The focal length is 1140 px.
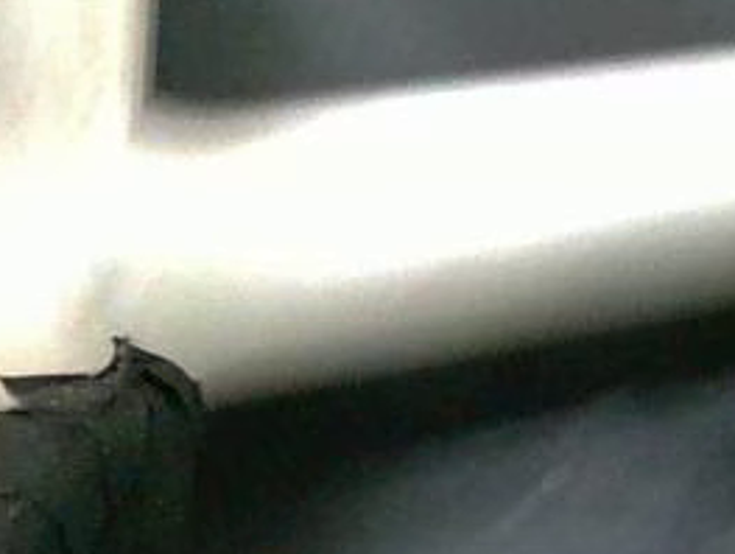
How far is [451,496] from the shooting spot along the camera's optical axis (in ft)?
0.466

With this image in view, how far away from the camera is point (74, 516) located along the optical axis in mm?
78

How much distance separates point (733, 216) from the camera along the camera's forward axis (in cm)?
13.7

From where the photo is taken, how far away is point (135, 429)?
8.7 centimetres

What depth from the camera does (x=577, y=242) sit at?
5.30 inches

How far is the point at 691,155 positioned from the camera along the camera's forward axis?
136mm

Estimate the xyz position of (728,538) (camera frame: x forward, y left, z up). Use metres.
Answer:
(0.135, -0.044, -0.032)

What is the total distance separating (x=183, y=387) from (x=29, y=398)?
1.5cm

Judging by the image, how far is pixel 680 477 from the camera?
5.54 inches

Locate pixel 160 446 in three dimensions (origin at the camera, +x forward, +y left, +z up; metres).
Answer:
(0.092, 0.016, -0.013)

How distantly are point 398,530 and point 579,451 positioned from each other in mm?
25

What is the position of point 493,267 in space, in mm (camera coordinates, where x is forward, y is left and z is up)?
(134, -15, 1)

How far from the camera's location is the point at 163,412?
9.3 cm

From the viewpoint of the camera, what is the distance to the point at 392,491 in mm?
142
